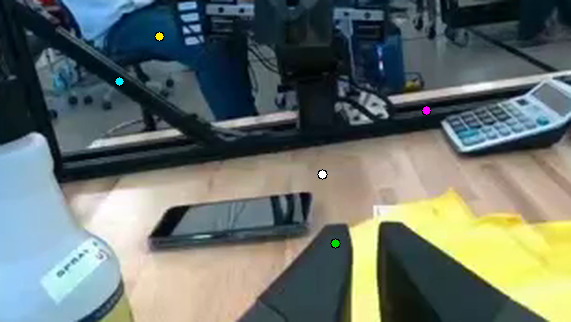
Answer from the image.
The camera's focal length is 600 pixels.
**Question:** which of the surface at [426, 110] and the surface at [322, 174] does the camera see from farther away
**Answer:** surface at [426, 110]

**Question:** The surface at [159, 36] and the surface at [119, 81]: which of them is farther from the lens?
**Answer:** surface at [159, 36]

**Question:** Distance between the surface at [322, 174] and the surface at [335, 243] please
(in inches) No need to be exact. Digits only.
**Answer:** 22

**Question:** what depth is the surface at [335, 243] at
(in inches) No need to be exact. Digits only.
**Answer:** 4

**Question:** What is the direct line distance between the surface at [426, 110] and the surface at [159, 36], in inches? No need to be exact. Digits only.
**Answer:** 71

